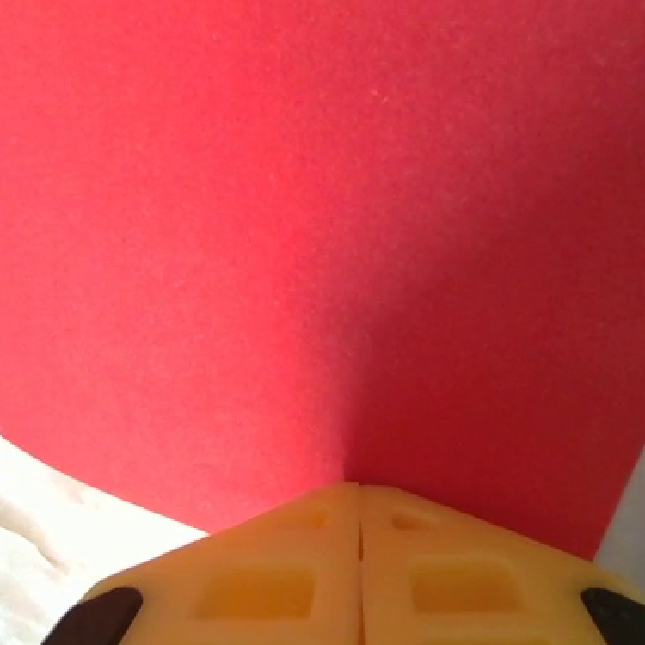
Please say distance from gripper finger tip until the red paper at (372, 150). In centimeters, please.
5.3cm
